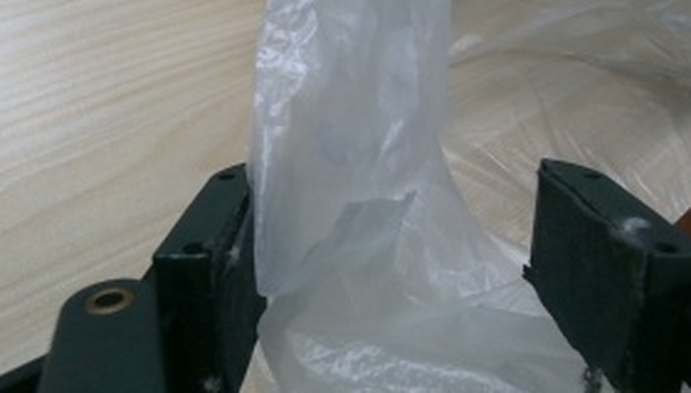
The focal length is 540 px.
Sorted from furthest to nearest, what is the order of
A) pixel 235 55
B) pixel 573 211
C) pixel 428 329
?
pixel 235 55, pixel 428 329, pixel 573 211

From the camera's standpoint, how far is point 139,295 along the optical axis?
2.74 inches

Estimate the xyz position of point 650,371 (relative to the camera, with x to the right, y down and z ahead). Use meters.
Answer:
(0.042, 0.024, 0.074)

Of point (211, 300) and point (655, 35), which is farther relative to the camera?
point (655, 35)

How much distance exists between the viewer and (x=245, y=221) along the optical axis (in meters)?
0.09

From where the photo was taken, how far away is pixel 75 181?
0.20 metres

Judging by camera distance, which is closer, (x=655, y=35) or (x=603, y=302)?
(x=603, y=302)

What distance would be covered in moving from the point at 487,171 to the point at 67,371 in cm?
20.1

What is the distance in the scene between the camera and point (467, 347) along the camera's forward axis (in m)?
0.18

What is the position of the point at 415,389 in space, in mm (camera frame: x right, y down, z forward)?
(21, 58, 165)

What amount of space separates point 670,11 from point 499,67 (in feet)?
0.29

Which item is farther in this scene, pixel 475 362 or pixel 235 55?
pixel 235 55

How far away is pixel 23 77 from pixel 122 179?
2.79 inches

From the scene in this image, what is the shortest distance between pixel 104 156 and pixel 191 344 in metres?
0.15

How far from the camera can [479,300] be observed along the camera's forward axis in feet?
0.63

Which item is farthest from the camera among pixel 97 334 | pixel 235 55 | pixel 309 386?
pixel 235 55

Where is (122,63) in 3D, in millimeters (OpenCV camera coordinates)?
(-100, -60, 239)

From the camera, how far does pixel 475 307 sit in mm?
190

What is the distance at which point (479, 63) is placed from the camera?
0.28 m

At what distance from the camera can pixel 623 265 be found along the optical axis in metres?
0.07

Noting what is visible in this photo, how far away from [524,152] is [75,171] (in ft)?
0.62

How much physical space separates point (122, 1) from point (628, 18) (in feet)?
0.87

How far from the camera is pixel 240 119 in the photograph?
0.23 meters
